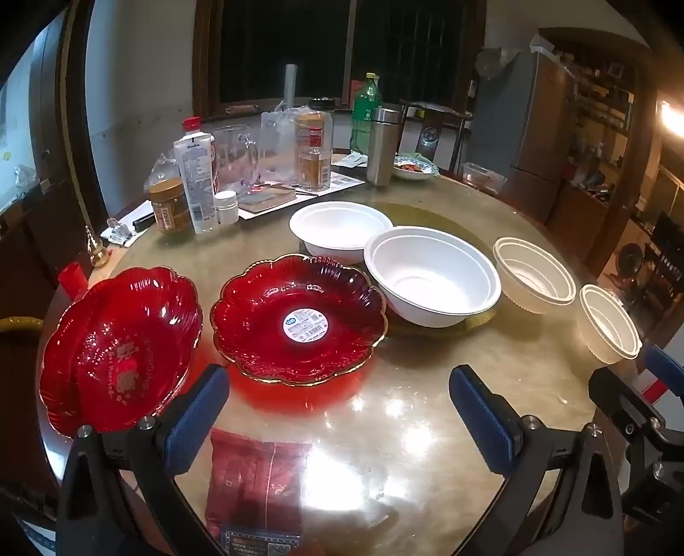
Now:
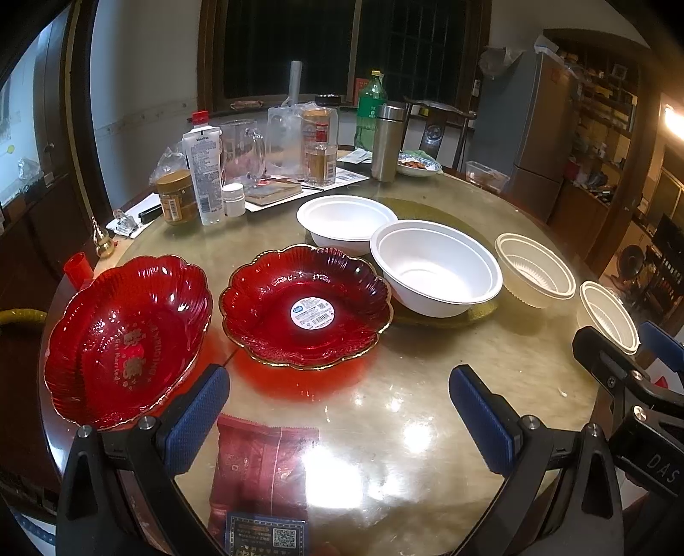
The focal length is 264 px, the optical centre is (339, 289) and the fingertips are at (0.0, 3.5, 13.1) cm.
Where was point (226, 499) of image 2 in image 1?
[220, 514]
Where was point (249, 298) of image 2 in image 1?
[241, 311]
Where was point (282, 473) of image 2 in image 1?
[276, 489]
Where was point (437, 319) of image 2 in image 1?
[434, 329]
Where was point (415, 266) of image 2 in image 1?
[411, 274]
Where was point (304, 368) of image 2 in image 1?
[296, 384]
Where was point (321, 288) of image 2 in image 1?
[314, 299]
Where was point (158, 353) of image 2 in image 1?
[151, 367]
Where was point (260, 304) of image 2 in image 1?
[252, 316]
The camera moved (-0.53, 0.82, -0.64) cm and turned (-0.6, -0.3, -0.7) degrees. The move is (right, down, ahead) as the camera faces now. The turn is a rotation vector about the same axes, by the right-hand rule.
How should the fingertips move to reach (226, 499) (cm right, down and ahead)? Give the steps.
In image 1: (220, 514)
Lens distortion: too large to triangulate
Estimated depth ~ 13.6 cm
Right of the camera ~ -8.4 cm
Down from the camera ~ 15.6 cm
From the fingertips = (right, down, depth) - fingertips = (-8.4, 15.6, 13.6) - (0.0, 3.5, 13.1) = (-8.4, 12.1, 0.5) cm
Between the fingers? no
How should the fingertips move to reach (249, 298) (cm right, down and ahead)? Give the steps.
In image 1: (241, 311)
Lens distortion: small
Without the rotation = (241, 311) rotated by (0.6, 0.3, 0.7) degrees = (242, 307)
Disparity in y = 307 - 298 = 9 px, too small to triangulate
Estimated depth ~ 24.7 cm
Right of the camera ~ -8.7 cm
Down from the camera ~ 0.9 cm
From the fingertips = (right, down, depth) - fingertips = (-8.7, 0.9, 24.7) - (0.0, 3.5, 13.1) = (-8.7, -2.6, 11.6) cm
Between the fingers? no
